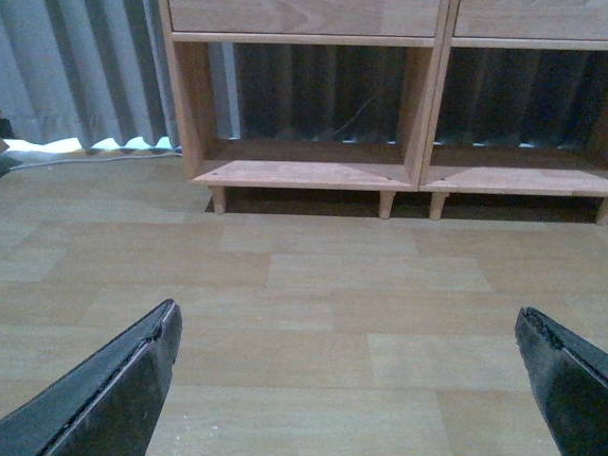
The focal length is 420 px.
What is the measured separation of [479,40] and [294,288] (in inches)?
26.24

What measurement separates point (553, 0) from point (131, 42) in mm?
1123

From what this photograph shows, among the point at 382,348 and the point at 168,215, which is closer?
the point at 382,348

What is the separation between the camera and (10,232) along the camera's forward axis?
42.00 inches

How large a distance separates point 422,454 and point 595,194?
895 mm

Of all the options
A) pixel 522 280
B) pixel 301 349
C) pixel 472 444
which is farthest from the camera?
pixel 522 280

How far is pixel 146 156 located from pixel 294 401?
1.101 meters

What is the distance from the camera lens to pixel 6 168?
138.9cm

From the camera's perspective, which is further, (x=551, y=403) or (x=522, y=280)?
(x=522, y=280)

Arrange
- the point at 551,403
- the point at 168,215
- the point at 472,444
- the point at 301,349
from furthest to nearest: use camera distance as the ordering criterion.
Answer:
1. the point at 168,215
2. the point at 301,349
3. the point at 472,444
4. the point at 551,403

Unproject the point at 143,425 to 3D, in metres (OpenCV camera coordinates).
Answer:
(-0.032, 0.040, 0.084)

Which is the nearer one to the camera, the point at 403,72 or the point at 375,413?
the point at 375,413

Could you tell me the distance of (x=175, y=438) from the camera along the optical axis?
0.614 meters

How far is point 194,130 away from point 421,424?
857 millimetres

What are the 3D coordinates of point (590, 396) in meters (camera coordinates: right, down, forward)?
(0.053, 0.031, 0.077)

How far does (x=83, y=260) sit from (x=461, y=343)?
83.5cm

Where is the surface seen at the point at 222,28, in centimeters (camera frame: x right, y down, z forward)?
(-17.3, -42.7, 90.4)

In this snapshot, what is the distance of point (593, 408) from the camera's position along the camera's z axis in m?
0.076

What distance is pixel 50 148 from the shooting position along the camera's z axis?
1465mm

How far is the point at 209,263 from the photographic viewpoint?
0.970 meters

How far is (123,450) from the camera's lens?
0.078 metres

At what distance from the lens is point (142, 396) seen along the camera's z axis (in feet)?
0.270

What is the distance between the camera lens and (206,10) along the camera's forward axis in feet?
2.903
